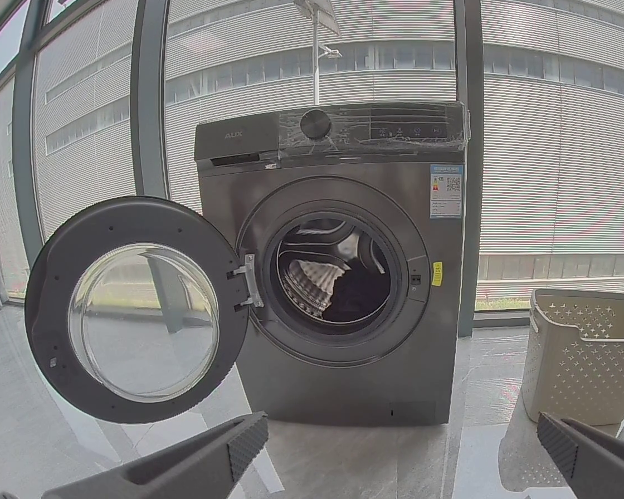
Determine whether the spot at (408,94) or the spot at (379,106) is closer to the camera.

spot at (379,106)

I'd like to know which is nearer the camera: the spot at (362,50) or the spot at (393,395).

spot at (393,395)

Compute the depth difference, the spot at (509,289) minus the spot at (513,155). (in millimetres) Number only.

162

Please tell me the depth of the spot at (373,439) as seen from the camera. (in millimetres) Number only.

694

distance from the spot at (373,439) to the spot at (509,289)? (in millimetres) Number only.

913

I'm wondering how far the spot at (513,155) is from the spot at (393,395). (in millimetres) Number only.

1005

